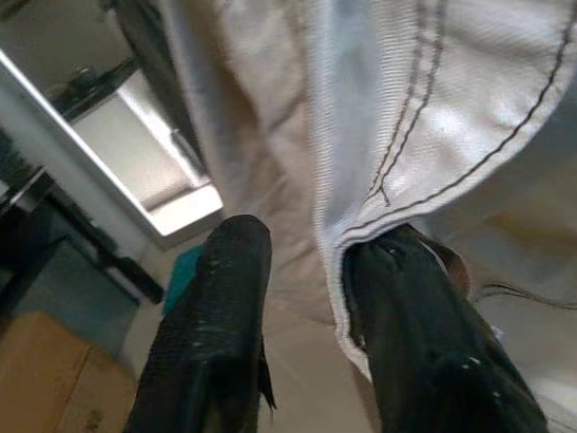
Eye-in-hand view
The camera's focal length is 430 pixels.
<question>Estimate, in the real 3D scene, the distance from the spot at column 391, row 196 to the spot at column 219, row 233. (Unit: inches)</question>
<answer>Looks like 1.4 inches.</answer>
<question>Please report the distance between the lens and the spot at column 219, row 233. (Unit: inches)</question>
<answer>3.3 inches.</answer>
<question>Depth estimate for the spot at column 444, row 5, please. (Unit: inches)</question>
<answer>About 3.2 inches.</answer>
